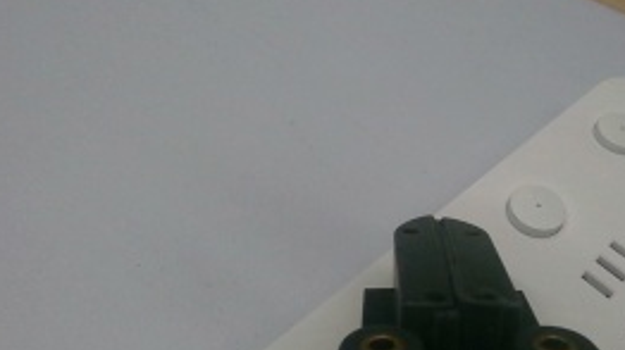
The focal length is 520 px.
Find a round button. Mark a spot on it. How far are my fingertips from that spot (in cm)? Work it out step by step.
Where the fingertips would meet: at (419, 260), depth ~ 11.2 cm
Round button: at (535, 208), depth ~ 12.6 cm
Ahead = object depth - fingertip depth = 12.6 - 11.2 = 1.4 cm
Right of the fingertips ~ 2.9 cm
Down from the fingertips ~ -1.2 cm
Distance = sqrt(ahead**2 + right**2 + down**2) = sqrt(1.4**2 + 2.9**2 + (-1.2)**2) = 3.4 cm
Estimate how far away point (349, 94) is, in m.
0.194
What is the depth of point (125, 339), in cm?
13.2
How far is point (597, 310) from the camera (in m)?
0.113
